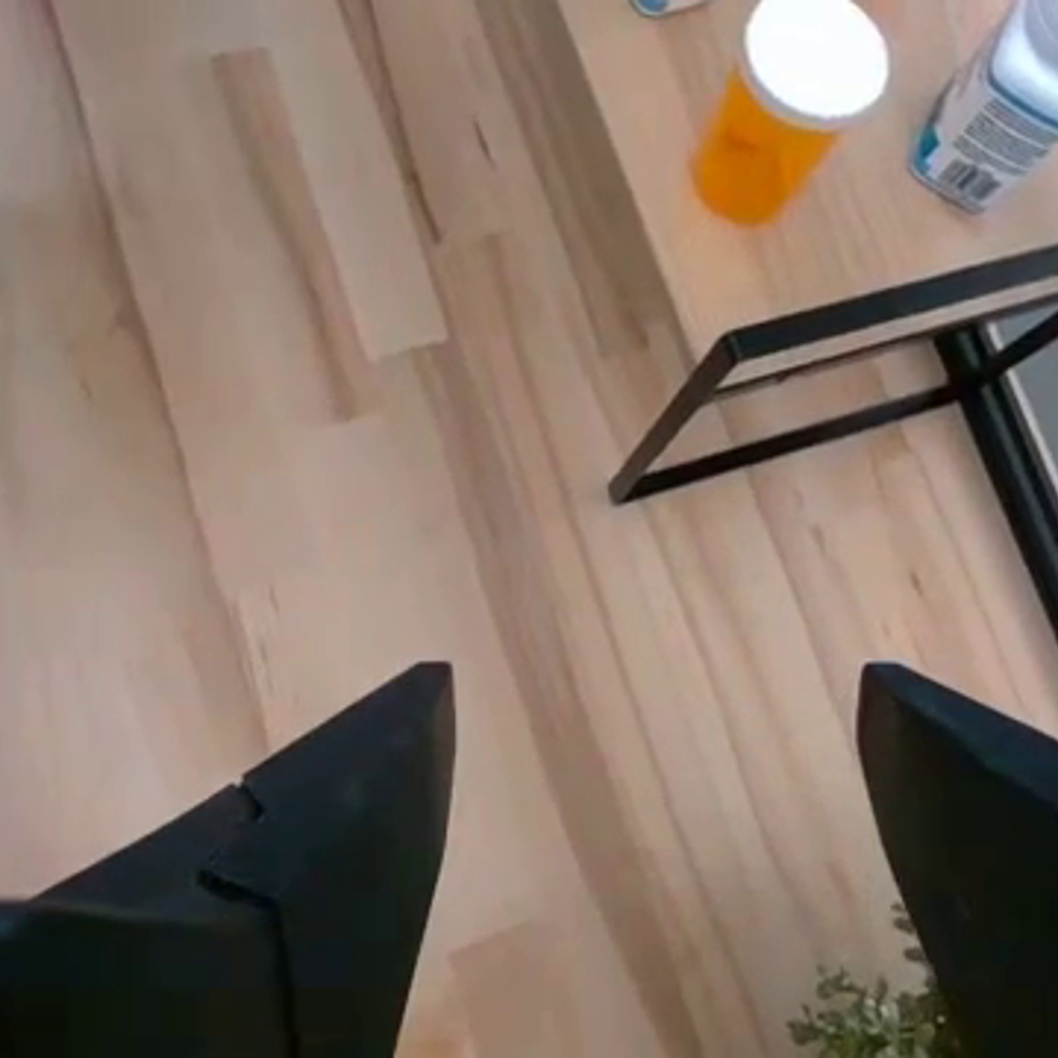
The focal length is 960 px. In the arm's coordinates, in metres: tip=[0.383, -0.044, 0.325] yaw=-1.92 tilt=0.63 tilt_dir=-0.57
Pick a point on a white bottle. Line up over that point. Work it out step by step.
White bottle: at (1018, 101)
Spot straight below the gripper: (484, 760)
Offset right in the picture ≈ 0.154 m
Offset up in the picture ≈ 0.204 m
Picture right, in the arm's axes = (cos(yaw), sin(yaw)) = (cos(-1.92), sin(-1.92)) = (-0.342, -0.940)
Picture up, in the arm's axes = (-sin(yaw), cos(yaw)) = (0.940, -0.342)
Move = offset right * picture right + offset up * picture up = 0.154 * (-0.342, -0.940) + 0.204 * (0.940, -0.342) = (0.139, -0.215) m
Target = tip + move = (0.383, -0.044) + (0.139, -0.215) = (0.522, -0.259) m
Length of the move = sqrt(0.139^2 + (-0.215)^2) = 0.256 m
Lined up before moving (within 0.02 m)? 0.256 >= 0.02, so no
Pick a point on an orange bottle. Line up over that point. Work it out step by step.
Orange bottle: at (809, 74)
Spot straight below the gripper: (484, 760)
Offset right in the picture ≈ 0.076 m
Offset up in the picture ≈ 0.192 m
Picture right, in the arm's axes = (cos(yaw), sin(yaw)) = (cos(-1.92), sin(-1.92)) = (-0.342, -0.940)
Picture up, in the arm's axes = (-sin(yaw), cos(yaw)) = (0.940, -0.342)
Move = offset right * picture right + offset up * picture up = 0.076 * (-0.342, -0.940) + 0.192 * (0.940, -0.342) = (0.154, -0.137) m
Target = tip + move = (0.383, -0.044) + (0.154, -0.137) = (0.537, -0.181) m
Length of the move = sqrt(0.154^2 + (-0.137)^2) = 0.206 m
Lined up before moving (within 0.02 m)? 0.206 >= 0.02, so no
